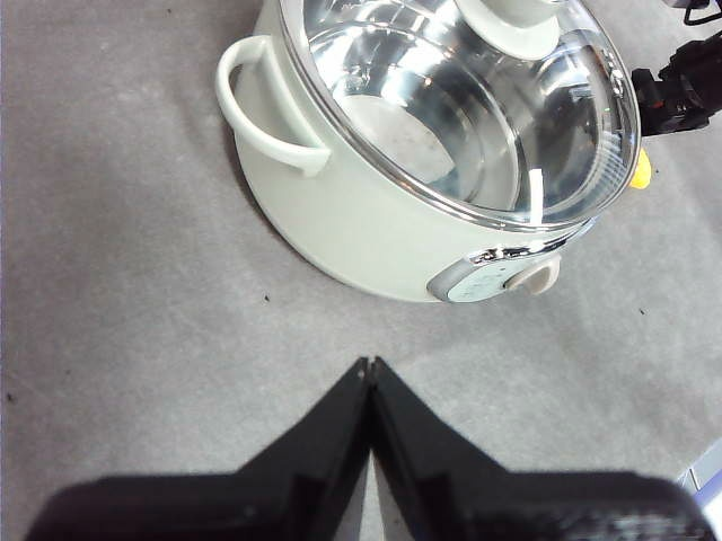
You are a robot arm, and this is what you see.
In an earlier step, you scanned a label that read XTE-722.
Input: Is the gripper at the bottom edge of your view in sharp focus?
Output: No, the dark gripper at the bottom edge looks blurry.
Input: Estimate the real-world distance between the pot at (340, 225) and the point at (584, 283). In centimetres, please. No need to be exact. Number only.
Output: 28
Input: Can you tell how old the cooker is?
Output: No, its age can't be told from this photo.
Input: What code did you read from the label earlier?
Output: XTE-722
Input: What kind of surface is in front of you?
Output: A plain grey surface
